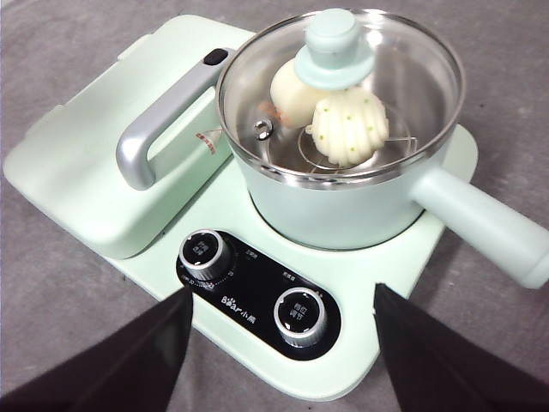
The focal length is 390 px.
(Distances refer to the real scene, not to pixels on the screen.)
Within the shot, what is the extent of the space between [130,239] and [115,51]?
1.285ft

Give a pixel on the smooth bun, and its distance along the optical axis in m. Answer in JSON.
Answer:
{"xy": [291, 93], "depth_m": 0.289}

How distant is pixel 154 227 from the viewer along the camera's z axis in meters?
0.303

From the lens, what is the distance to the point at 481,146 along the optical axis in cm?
38.4

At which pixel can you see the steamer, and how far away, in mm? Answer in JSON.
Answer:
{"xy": [343, 201], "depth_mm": 228}

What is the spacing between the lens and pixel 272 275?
27.9 cm

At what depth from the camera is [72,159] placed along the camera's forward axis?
329 millimetres

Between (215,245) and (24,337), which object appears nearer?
(215,245)

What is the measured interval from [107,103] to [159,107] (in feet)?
0.336

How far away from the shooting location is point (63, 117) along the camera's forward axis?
1.186 ft

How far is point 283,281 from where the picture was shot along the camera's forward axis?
0.275m

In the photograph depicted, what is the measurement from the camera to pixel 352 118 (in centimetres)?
26.1

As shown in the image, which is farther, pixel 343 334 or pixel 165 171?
pixel 165 171

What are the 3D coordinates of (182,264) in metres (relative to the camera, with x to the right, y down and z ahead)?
(-0.075, 0.046, 0.293)

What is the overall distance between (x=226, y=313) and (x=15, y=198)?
1.042 ft

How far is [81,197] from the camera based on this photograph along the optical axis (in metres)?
0.304

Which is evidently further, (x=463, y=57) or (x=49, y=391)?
(x=463, y=57)

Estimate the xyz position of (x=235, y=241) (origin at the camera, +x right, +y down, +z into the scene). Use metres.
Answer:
(-0.036, 0.029, 0.300)

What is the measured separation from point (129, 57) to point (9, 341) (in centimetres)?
29.0

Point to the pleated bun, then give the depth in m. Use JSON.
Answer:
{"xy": [350, 127], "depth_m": 0.261}
